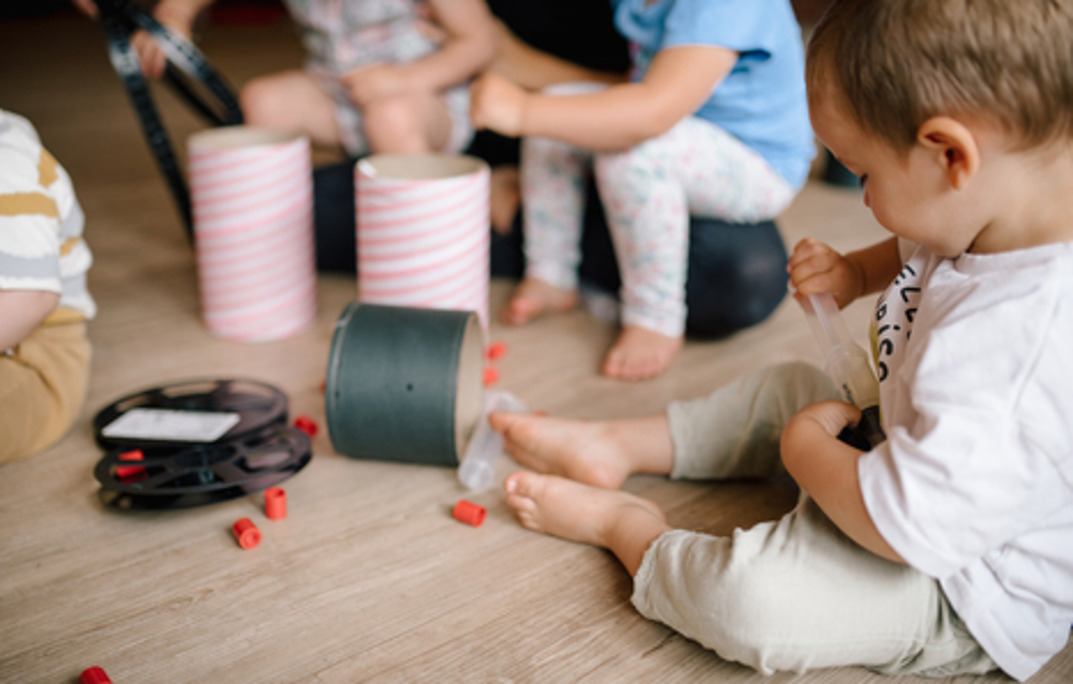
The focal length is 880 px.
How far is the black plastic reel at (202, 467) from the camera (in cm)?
90.4
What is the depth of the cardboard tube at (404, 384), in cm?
93.3
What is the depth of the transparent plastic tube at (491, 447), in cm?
100.0
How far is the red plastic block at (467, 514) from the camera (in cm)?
88.0
